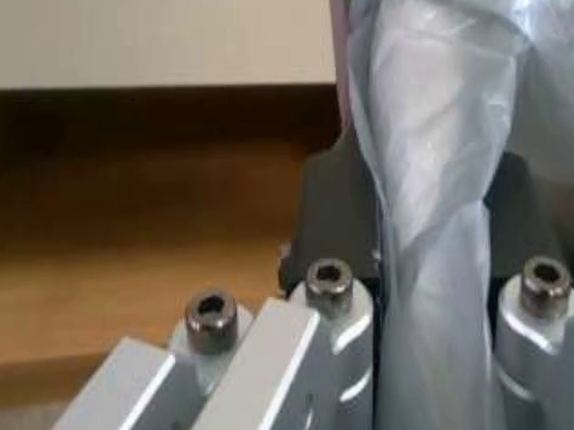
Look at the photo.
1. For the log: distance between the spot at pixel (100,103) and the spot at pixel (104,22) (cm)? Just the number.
35.2
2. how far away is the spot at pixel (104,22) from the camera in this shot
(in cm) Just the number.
34.1
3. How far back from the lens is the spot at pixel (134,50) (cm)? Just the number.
35.4
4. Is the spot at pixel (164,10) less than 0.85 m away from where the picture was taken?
yes
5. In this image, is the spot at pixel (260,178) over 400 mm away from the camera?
yes
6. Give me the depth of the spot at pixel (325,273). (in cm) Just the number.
10.0
